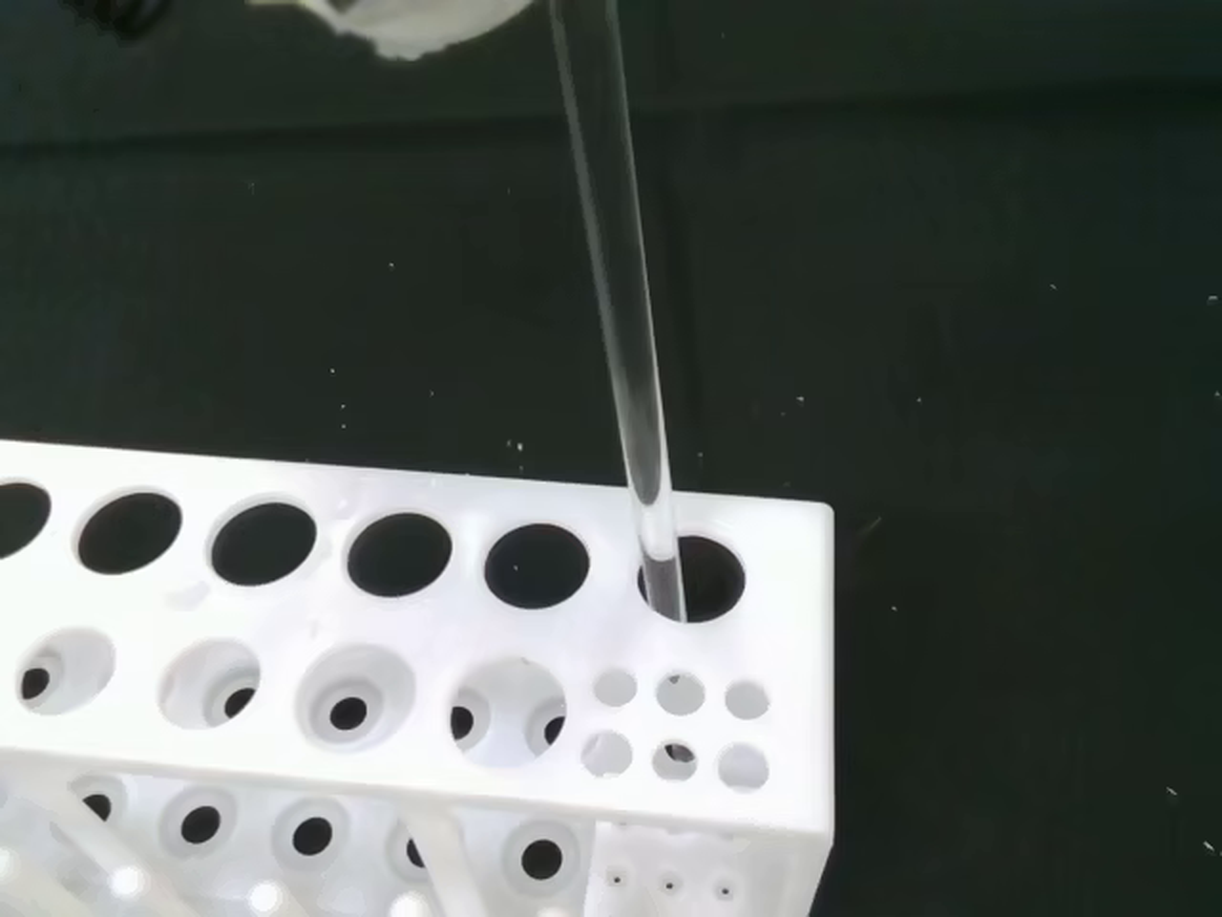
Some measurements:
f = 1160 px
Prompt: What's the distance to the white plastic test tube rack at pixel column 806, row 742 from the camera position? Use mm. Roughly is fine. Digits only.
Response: 211

